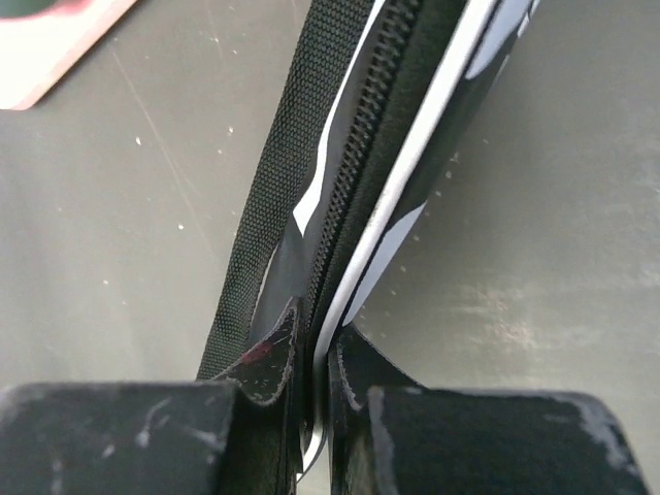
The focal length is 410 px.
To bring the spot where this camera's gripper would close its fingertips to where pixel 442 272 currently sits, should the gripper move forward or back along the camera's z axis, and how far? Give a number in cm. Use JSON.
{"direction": "forward", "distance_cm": 8.4}

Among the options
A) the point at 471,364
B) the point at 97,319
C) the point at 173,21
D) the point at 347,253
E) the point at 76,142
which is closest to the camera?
the point at 347,253

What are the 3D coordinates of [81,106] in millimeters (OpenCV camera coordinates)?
(-245, -143, 395)

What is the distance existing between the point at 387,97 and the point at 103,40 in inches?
15.44

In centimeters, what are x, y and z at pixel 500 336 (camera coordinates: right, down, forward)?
(9.4, 4.7, 22.1)

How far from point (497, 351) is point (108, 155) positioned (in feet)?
1.233

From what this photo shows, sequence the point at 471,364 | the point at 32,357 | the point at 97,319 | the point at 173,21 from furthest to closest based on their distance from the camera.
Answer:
the point at 32,357
the point at 97,319
the point at 173,21
the point at 471,364

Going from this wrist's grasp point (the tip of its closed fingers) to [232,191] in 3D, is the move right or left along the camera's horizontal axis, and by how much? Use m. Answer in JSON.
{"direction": "left", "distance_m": 0.070}

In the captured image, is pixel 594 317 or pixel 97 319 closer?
pixel 594 317

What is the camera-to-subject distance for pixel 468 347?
0.759 ft

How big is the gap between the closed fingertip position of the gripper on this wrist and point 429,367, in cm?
12.7

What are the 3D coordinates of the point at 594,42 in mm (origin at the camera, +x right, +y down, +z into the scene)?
(119, -94, 179)

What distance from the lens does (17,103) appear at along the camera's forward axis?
413 millimetres

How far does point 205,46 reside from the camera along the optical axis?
30.0 cm

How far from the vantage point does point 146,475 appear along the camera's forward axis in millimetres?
30

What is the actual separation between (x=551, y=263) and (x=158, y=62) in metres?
0.326

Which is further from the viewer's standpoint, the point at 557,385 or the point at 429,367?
the point at 429,367

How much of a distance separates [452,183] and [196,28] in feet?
0.746

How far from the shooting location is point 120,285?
0.409 meters

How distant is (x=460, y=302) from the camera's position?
23.0cm

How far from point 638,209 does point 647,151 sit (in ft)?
0.085

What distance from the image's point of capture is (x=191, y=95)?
316mm

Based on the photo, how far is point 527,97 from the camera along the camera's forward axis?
0.196 metres

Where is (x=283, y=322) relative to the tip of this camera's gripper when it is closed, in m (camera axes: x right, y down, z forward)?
(-0.010, 0.001, -0.031)

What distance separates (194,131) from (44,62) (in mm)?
183

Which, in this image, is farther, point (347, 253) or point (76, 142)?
point (76, 142)

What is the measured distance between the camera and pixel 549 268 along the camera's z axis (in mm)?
203
